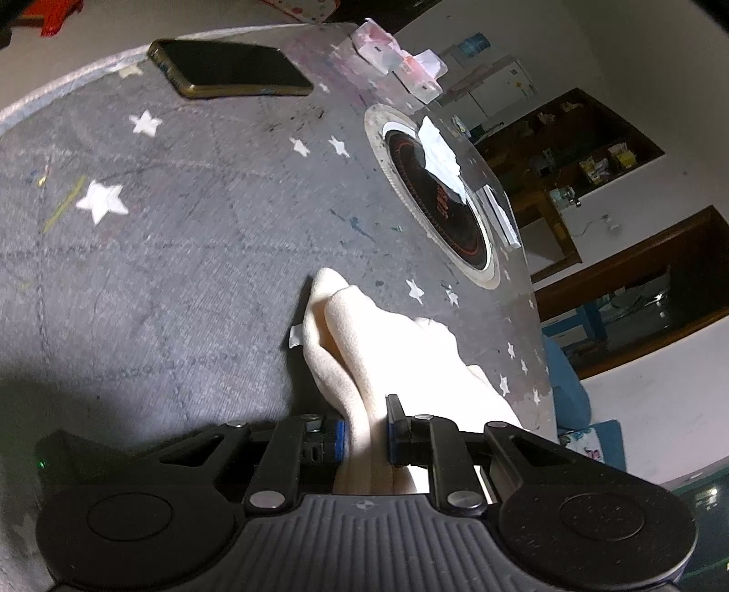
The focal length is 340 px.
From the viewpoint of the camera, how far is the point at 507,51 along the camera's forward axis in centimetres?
306.8

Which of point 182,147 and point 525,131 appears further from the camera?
point 525,131

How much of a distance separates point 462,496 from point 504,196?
3.317 feet

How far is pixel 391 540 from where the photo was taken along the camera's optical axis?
0.165 feet

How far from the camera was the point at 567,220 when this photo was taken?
244.3 cm

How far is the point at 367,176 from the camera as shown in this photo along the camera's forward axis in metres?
0.301

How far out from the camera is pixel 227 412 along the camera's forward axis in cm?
12.9

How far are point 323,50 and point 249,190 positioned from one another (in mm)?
383

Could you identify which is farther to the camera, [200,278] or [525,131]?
[525,131]

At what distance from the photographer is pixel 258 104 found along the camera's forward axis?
22.2cm

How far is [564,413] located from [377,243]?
4.849 ft

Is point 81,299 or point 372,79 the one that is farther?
point 372,79

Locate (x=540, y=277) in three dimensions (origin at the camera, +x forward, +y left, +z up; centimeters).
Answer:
(244.6, -139.4, 34.2)

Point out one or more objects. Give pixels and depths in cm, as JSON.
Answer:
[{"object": "dark phone", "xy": [232, 68], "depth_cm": 20.0}]

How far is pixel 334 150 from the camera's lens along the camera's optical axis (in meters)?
0.276

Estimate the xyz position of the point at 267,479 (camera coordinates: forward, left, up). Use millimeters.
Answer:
(66, 22, -35)

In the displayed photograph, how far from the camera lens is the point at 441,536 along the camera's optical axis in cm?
5.1

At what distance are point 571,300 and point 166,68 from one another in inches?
111.05
